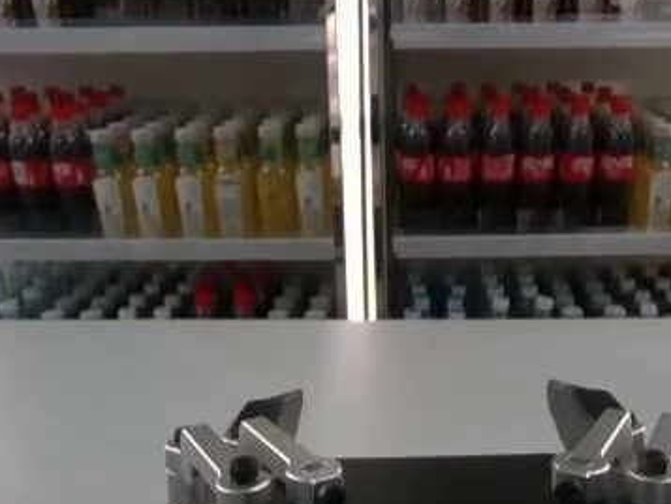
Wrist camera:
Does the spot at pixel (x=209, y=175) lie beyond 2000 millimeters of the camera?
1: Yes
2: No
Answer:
2
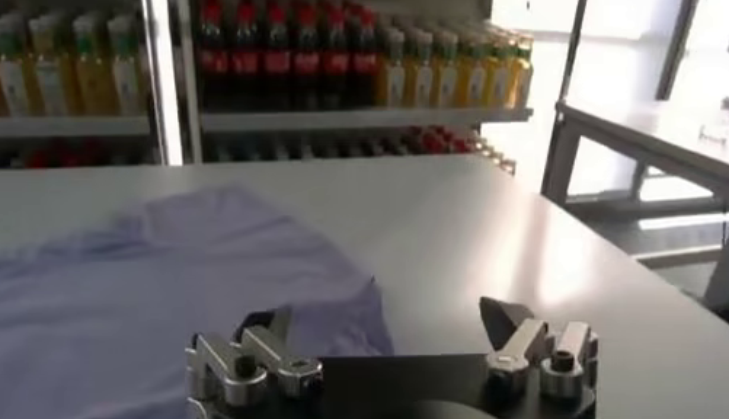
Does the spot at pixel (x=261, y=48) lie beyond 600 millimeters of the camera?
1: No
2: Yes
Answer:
2
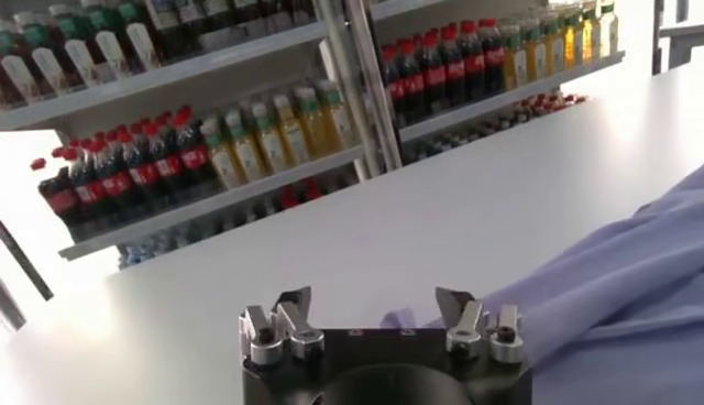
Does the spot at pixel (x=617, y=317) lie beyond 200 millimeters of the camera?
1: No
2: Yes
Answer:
2
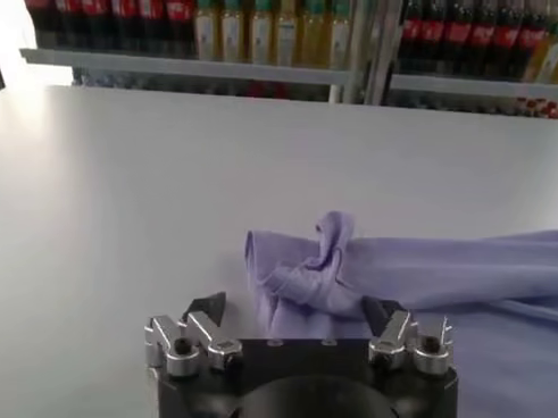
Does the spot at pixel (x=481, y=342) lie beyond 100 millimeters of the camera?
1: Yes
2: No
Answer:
1
